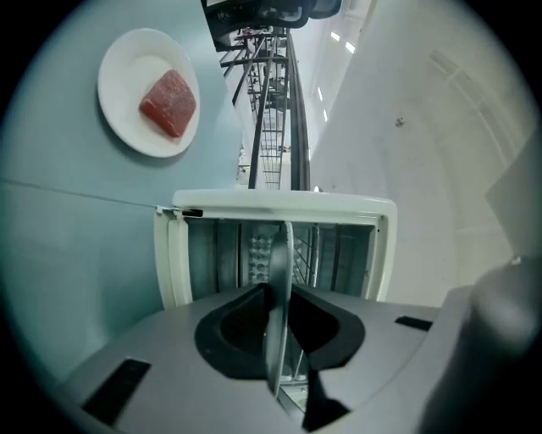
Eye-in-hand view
[INFO] the spot at <221, 114> distance to camera: 22.4cm
[INFO] the spot at <348, 213> camera range: 11.1cm
[INFO] true distance the spot at <205, 151> to the spot at <357, 228>: 26.7cm
[INFO] estimated 3D distance, the spot at <210, 144> to the spot at <348, 213>: 25.6cm
